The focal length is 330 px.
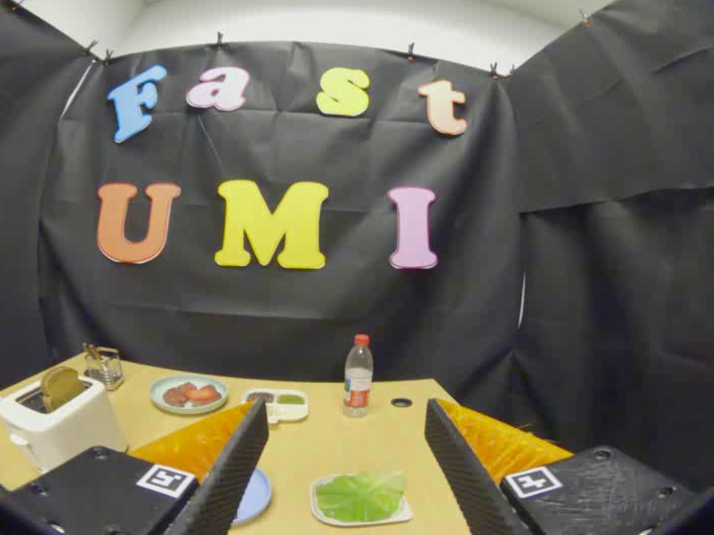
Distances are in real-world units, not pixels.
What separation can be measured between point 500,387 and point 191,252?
1.236m

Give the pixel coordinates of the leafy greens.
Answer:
(359, 496)

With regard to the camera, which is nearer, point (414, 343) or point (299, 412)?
point (299, 412)

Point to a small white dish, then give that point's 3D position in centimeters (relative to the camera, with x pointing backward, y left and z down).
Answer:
[276,405], at (-69.2, 19.0, 37.7)

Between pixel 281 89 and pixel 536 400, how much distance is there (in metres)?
1.570

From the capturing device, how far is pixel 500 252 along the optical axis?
1074mm

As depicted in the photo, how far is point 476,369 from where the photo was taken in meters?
1.073

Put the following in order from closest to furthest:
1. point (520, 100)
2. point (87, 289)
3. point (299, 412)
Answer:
point (299, 412), point (87, 289), point (520, 100)

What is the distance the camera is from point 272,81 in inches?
38.68

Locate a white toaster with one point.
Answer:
(61, 418)

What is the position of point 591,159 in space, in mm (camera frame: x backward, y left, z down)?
(-756, -728, -379)

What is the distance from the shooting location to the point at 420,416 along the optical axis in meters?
0.694

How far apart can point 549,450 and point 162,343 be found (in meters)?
1.127

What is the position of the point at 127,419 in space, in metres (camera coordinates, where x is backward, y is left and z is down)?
(-0.495, 0.503, 0.388)

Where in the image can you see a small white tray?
[323, 514]

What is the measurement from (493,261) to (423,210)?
0.326 metres

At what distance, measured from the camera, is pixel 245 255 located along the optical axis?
100.3cm

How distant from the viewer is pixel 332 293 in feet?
3.414

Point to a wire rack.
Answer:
[105,366]

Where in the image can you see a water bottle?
[358,378]

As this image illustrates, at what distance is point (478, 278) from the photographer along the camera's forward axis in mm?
1083

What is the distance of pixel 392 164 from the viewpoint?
106.6cm
